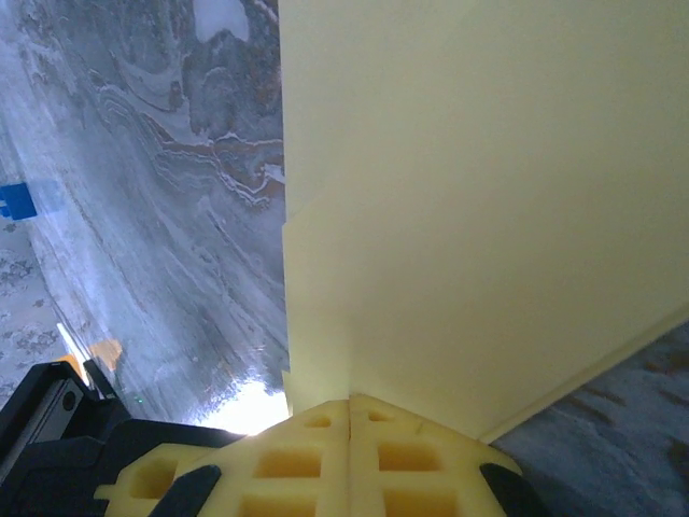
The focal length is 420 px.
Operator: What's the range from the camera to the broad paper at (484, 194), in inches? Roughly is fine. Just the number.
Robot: 2
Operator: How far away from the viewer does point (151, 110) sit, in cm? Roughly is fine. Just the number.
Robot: 13
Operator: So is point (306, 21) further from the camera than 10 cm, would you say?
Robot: No.
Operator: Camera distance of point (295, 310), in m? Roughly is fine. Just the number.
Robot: 0.10
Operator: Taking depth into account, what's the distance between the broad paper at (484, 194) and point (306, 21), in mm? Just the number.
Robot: 42
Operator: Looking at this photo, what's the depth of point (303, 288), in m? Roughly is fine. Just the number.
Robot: 0.10
